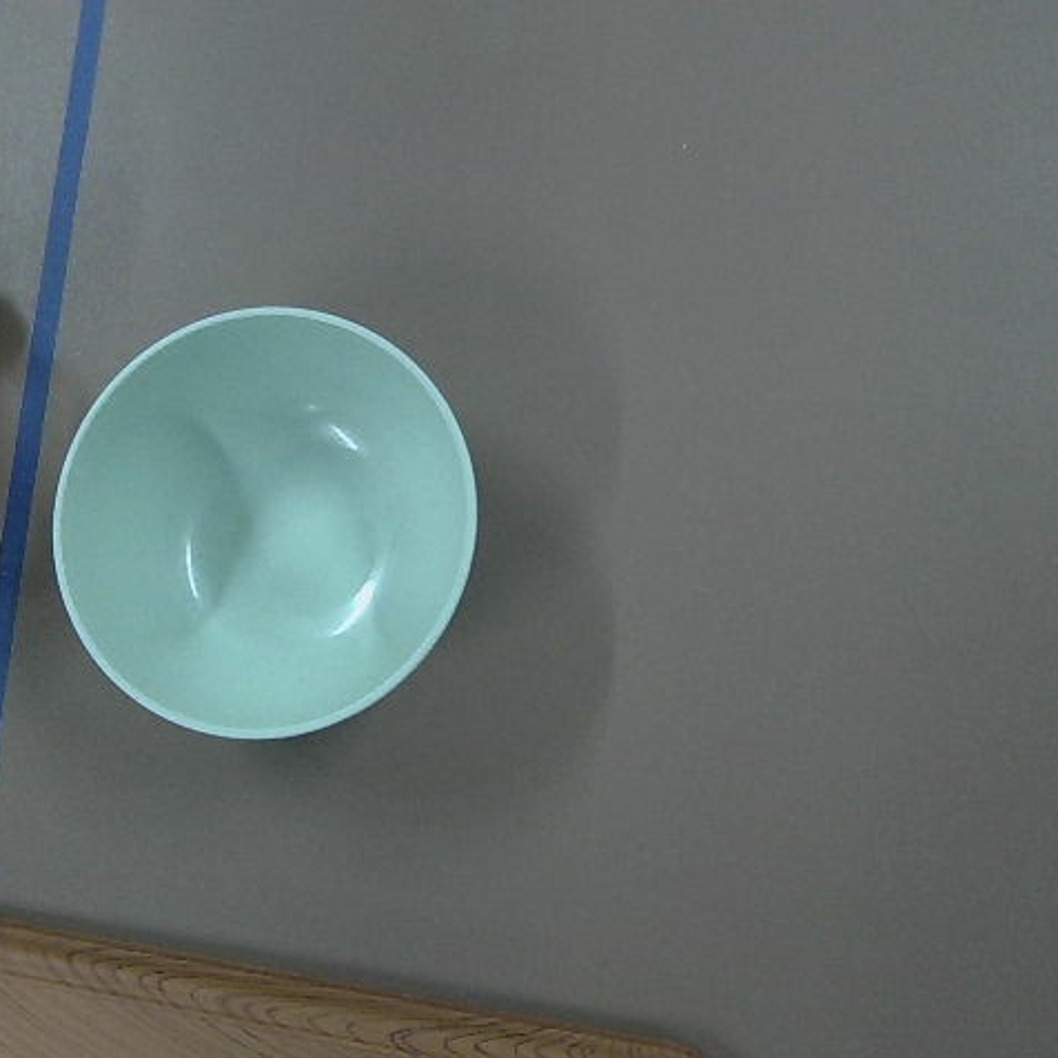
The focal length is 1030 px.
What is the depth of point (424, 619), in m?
0.319
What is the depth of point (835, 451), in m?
0.353
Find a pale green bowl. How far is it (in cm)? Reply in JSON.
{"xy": [265, 504], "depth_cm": 37.1}
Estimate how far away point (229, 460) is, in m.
0.369
